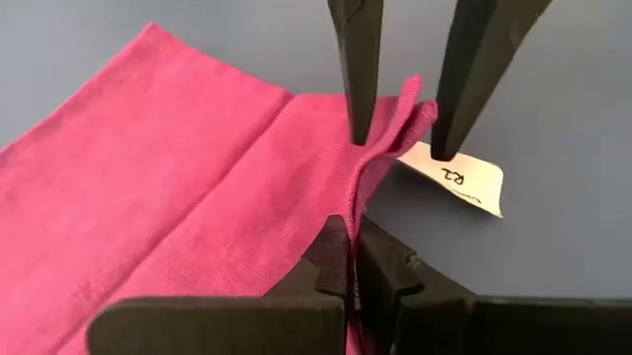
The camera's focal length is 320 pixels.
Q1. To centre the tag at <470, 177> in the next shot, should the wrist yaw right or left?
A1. Right.

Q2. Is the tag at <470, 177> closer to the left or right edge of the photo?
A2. Right.

